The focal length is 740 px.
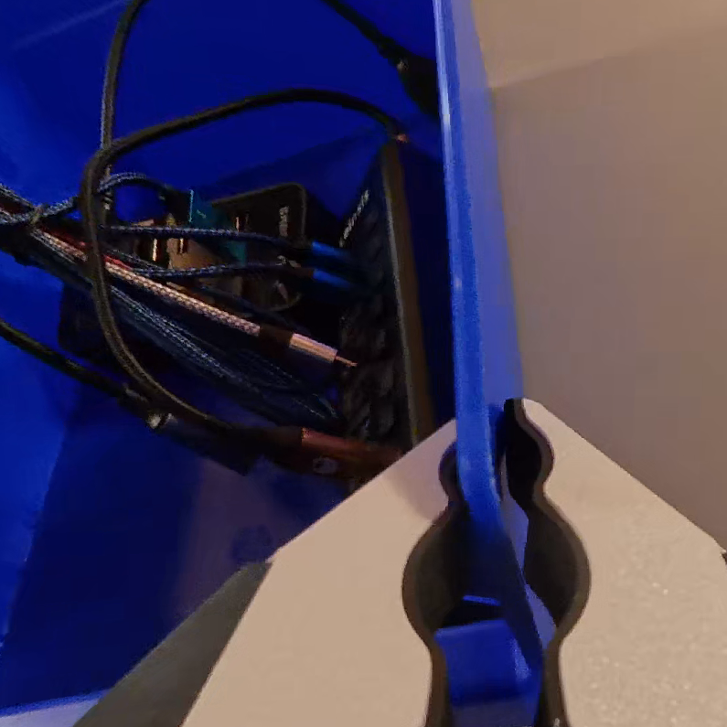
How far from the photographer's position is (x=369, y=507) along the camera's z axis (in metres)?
0.104

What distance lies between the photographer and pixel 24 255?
0.240m

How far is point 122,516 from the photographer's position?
26.9 centimetres

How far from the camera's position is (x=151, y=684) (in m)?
0.078

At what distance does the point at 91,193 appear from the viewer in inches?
8.81
